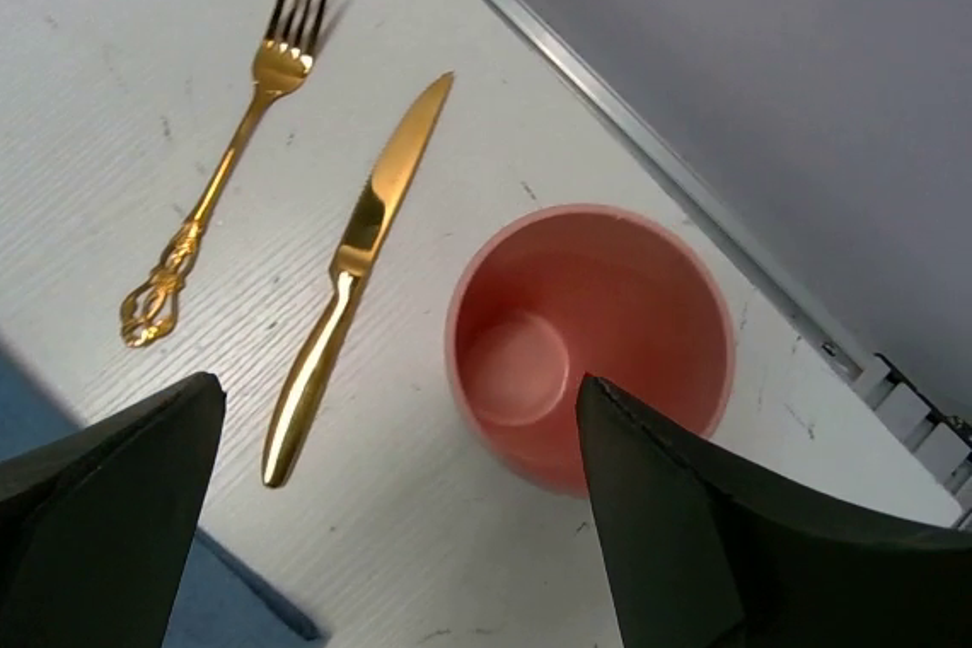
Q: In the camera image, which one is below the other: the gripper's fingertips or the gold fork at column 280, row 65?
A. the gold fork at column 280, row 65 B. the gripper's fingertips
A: B.
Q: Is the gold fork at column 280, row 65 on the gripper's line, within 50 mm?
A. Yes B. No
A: B.
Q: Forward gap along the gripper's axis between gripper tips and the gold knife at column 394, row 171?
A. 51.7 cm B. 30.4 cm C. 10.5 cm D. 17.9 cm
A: D.
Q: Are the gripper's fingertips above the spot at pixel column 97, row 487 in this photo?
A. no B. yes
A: B.
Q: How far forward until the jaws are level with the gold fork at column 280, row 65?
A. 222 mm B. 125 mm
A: A.
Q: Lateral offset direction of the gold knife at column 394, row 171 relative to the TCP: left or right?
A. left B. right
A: A.
